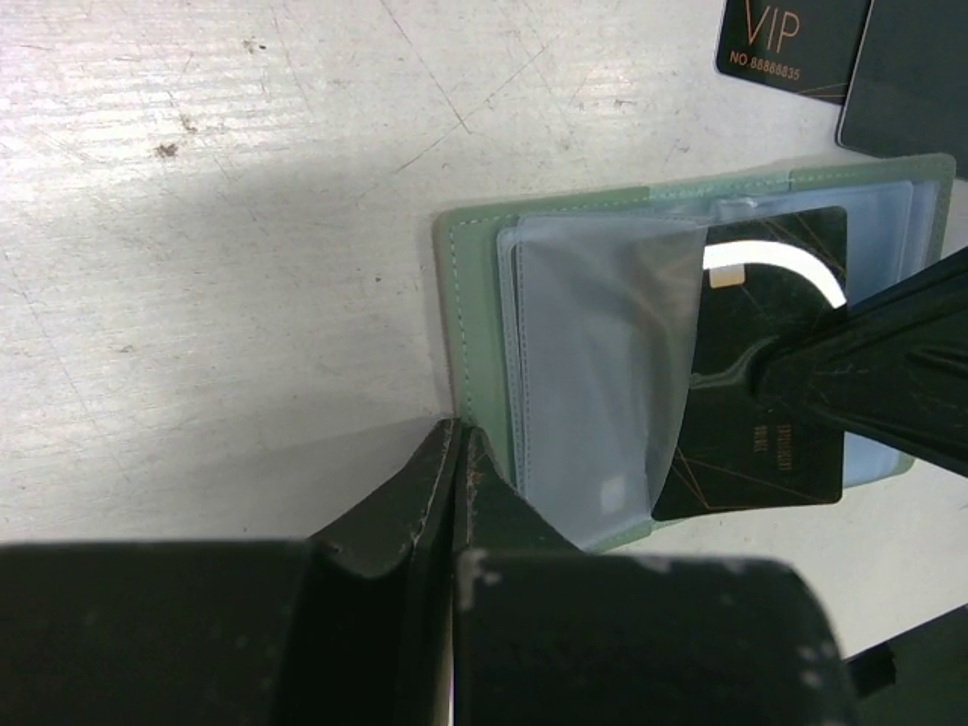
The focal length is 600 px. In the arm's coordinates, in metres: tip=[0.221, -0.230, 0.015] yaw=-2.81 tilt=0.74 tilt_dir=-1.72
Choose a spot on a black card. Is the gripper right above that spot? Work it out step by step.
Black card: at (794, 46)
Spot straight below the gripper: (455, 433)
Error right in the image ≈ 0.096 m
Error up in the image ≈ 0.100 m
Image right, in the arm's axes = (cos(yaw), sin(yaw)) = (cos(-2.81), sin(-2.81)) = (-0.946, -0.326)
Image up, in the arm's axes = (-sin(yaw), cos(yaw)) = (0.326, -0.946)
Move = error right × image right + error up × image up = 0.096 × (-0.946, -0.326) + 0.100 × (0.326, -0.946) = (-0.058, -0.126) m
Goal = tip + move = (0.221, -0.230) + (-0.058, -0.126) = (0.163, -0.356) m
Length of the move = √((-0.058)² + (-0.126)²) = 0.139 m
Lined up (within 0.02 m)? 0.139 ≥ 0.02, so no
